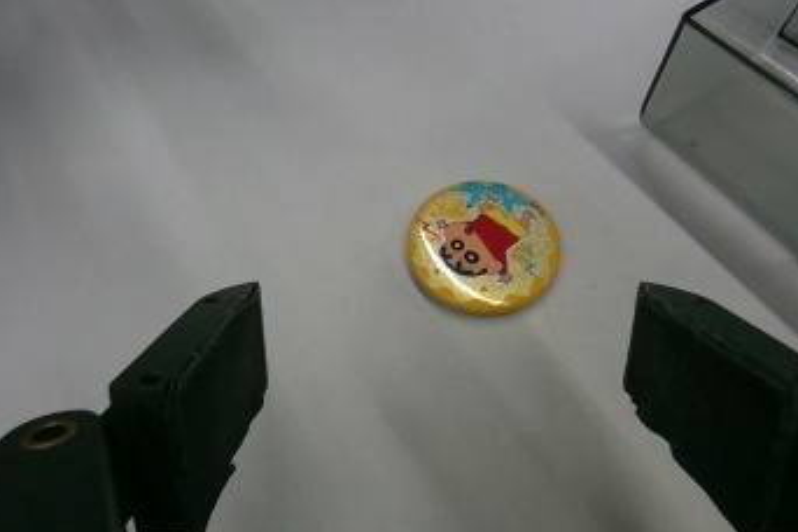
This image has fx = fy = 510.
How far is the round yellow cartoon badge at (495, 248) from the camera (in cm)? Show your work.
Actual span ≈ 4.2 cm
Edges: (409, 248), (558, 248)
Span in the image = 558 − 409 = 149 px
Distance = focal length × actual span / span in the image = 510 × 4.2 / 149 = 14.4 cm
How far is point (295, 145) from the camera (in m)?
0.175
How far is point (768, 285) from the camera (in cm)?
13.9
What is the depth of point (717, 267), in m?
0.143
